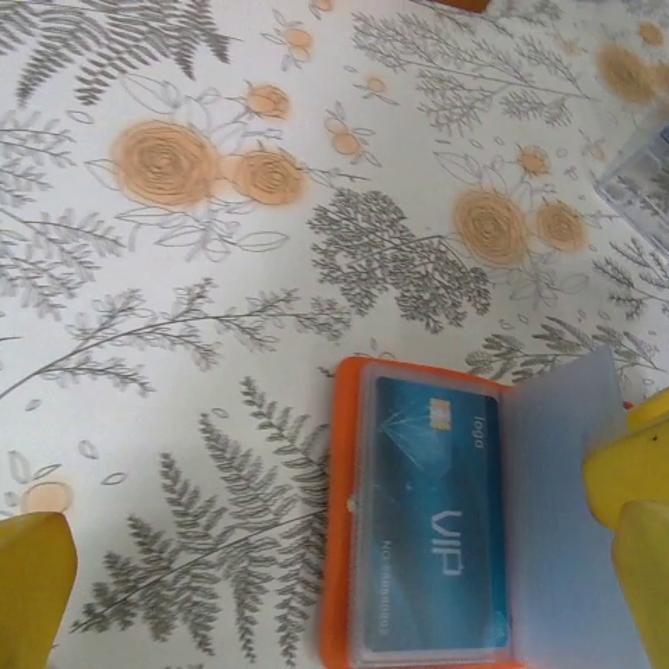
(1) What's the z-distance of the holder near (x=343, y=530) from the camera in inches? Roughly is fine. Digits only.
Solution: 7
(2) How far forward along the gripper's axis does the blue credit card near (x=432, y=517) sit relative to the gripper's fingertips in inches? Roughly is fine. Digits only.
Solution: 3
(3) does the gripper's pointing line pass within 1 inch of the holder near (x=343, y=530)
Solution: no
